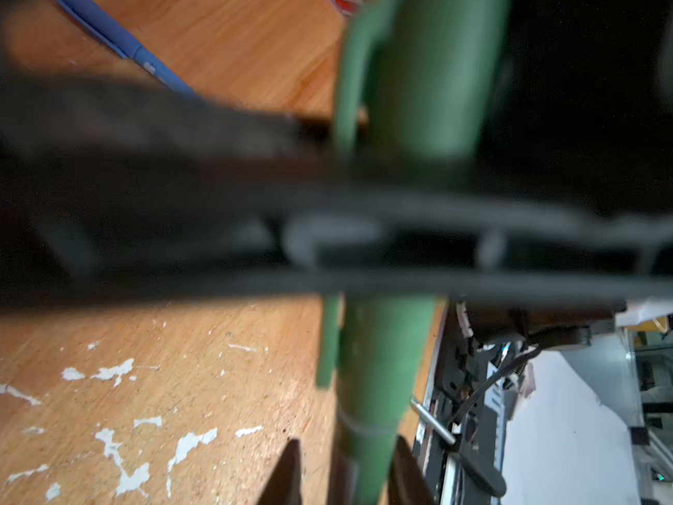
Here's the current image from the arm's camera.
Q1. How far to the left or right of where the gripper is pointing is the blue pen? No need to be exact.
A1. 18 cm left.

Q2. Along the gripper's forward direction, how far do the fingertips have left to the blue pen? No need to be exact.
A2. 22 cm.

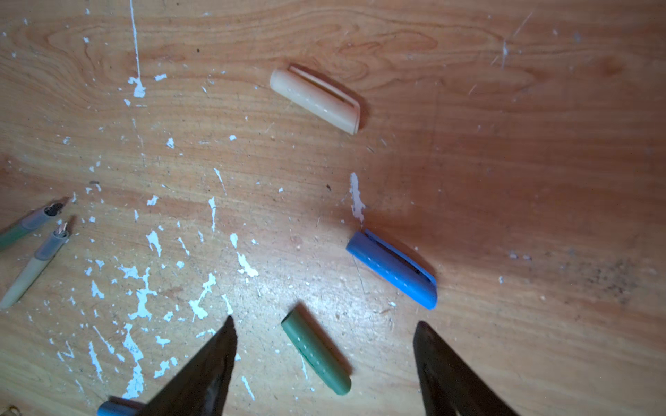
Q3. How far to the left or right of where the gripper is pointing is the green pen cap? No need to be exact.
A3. 1 cm left.

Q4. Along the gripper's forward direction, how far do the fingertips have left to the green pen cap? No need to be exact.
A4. 3 cm.

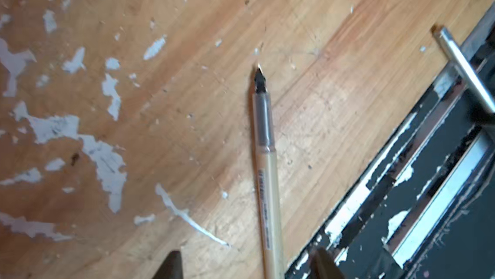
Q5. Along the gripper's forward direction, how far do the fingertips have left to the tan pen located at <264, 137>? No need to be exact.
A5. 8 cm.

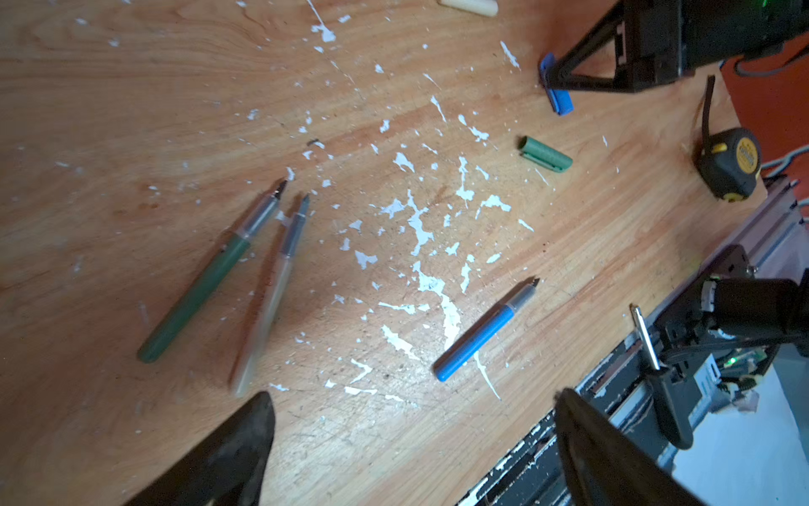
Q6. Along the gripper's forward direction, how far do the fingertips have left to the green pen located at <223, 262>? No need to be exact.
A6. 9 cm.

